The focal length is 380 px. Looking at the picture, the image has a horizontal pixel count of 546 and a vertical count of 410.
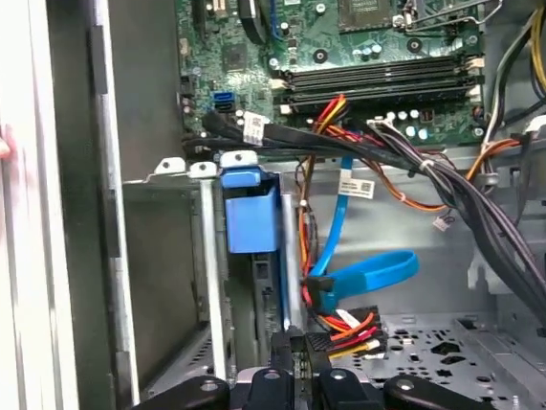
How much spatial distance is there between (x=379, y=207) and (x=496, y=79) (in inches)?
5.24

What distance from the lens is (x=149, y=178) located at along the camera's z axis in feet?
0.615

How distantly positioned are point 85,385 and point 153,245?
9.7 cm

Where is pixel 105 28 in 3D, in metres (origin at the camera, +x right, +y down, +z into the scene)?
(-0.078, -0.082, 0.175)

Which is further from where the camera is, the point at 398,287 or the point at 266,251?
the point at 398,287

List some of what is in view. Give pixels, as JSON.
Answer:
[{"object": "blue flat disk wire", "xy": [364, 273]}]

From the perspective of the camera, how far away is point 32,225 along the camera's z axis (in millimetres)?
369

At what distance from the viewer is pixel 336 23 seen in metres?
0.308

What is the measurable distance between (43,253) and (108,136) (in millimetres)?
254

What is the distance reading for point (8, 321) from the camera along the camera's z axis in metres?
0.376

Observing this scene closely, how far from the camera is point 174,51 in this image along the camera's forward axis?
317mm

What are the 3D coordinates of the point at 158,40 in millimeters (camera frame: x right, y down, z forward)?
(-85, -121, 279)

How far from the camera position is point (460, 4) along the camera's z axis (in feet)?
0.916

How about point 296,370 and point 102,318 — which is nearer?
point 296,370

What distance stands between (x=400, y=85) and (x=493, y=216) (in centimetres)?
12.8

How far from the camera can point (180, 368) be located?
0.755 feet

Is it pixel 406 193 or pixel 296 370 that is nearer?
pixel 296 370

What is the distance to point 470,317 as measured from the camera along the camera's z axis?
31.4cm
